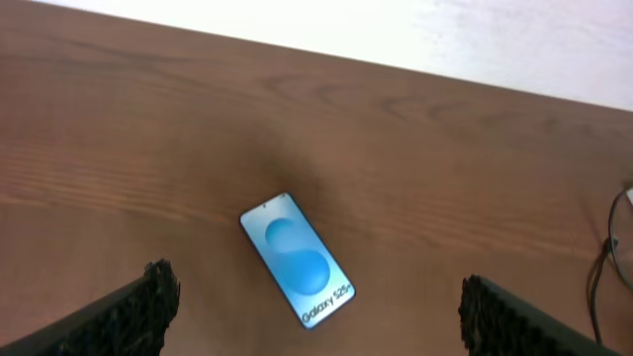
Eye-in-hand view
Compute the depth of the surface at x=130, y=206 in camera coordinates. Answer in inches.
15 inches
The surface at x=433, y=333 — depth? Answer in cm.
38 centimeters
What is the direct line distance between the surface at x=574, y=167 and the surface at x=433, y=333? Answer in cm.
42 centimeters
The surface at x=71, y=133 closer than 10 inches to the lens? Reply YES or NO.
NO
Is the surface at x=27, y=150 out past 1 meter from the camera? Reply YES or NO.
NO
